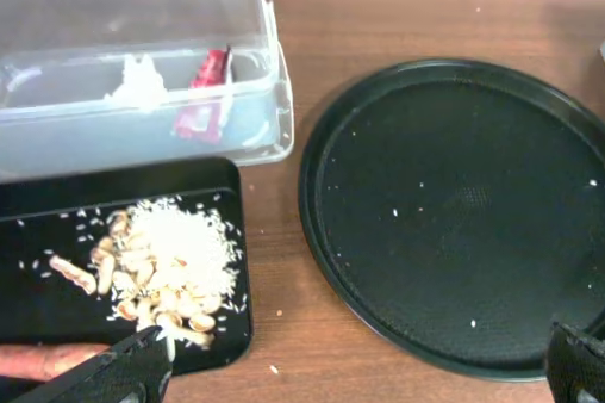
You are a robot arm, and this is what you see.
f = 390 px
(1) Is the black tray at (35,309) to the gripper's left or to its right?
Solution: Left, judging by the image.
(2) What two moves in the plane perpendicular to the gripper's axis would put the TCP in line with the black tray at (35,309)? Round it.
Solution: You'd move 27 centimetres left and 14 centimetres down.
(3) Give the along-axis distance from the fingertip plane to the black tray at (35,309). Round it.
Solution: Around 18 centimetres forward.
